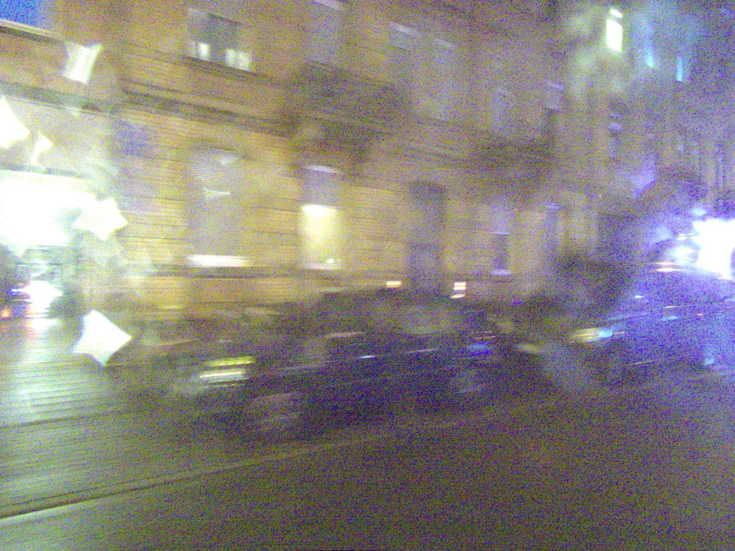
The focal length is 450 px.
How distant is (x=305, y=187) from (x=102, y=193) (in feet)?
12.7

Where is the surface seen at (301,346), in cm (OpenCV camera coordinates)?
(-66, 67, 441)

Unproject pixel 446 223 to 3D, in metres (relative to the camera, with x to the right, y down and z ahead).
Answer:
(2.00, -1.27, 11.59)

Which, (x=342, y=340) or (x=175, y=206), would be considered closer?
(x=342, y=340)

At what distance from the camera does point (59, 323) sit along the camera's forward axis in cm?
1278

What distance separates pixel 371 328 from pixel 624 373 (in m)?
5.27

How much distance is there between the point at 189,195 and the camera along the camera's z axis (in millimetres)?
8079

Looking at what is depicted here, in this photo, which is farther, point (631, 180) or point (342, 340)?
point (631, 180)

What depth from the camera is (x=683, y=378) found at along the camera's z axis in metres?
7.76

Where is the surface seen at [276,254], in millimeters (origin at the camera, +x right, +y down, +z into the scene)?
(-1834, -400, 9024)

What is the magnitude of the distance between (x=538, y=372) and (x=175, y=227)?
21.7ft

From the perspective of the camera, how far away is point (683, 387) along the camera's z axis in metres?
6.97

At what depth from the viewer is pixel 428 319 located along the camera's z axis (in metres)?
5.41

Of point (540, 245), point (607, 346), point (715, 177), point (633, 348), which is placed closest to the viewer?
point (607, 346)

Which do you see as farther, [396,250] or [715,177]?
[715,177]

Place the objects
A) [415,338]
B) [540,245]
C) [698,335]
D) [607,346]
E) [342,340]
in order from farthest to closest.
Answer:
[540,245]
[698,335]
[607,346]
[415,338]
[342,340]

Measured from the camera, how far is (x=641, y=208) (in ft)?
54.5

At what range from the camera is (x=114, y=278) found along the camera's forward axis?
739cm

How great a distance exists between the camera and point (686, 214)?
17.0 metres

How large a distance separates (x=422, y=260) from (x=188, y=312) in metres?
6.41

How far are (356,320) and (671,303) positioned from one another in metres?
6.50

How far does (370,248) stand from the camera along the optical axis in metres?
10.3

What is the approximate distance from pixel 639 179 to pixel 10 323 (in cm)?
1869
